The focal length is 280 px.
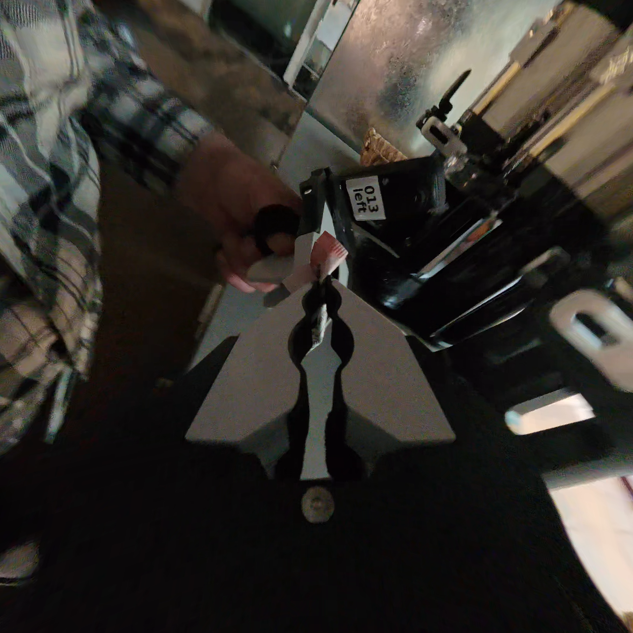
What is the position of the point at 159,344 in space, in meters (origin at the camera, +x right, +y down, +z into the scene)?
(-0.729, 0.130, 1.334)

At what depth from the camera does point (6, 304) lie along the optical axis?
0.541 ft

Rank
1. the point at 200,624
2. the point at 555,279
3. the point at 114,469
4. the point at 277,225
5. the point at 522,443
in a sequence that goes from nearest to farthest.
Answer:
1. the point at 200,624
2. the point at 114,469
3. the point at 277,225
4. the point at 555,279
5. the point at 522,443

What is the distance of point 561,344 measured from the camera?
11.31 inches

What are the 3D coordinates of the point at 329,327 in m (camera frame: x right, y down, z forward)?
(0.021, 0.016, 0.412)

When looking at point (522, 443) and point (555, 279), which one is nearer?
point (555, 279)

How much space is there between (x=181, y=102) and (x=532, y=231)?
46.6cm

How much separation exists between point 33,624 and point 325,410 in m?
0.302

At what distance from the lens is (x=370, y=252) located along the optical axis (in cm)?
59.4

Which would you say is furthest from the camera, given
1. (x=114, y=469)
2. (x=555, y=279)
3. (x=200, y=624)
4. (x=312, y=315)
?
(x=555, y=279)

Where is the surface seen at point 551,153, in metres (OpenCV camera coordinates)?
(0.331, -0.230, 0.382)

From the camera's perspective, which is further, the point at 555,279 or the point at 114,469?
the point at 555,279

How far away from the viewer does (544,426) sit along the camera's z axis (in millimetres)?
435

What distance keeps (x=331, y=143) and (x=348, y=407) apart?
3.522ft

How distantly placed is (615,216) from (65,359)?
0.605m

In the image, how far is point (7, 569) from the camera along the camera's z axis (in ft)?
2.581

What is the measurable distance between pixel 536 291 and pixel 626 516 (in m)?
0.742

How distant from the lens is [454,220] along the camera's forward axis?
54.4 centimetres

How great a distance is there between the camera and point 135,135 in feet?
0.745

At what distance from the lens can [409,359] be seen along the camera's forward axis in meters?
0.085

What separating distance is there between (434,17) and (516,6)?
0.236 metres

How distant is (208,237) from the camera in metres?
1.877
